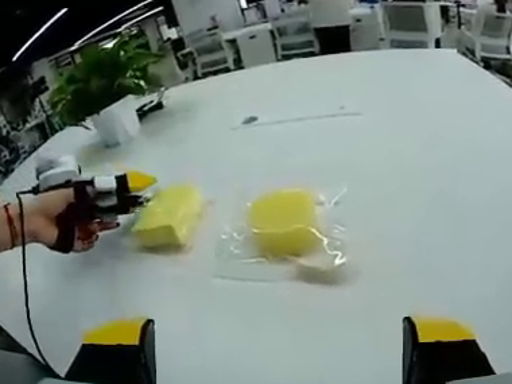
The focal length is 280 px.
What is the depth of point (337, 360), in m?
0.207
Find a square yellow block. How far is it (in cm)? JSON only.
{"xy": [169, 221], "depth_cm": 34.8}
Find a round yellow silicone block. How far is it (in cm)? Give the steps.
Position in the image: (282, 216)
Endpoints: (250, 227), (317, 220)
Span in the image = sqrt((317 - 250)**2 + (227 - 220)**2) = 67 px
Real span ~ 7.3 cm
Distance = focal length * real span / span in the image = 280 * 7.3 / 67 = 30.5 cm
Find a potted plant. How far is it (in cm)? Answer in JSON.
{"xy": [105, 74], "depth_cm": 64.6}
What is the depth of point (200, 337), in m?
0.252
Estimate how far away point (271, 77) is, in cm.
91.0
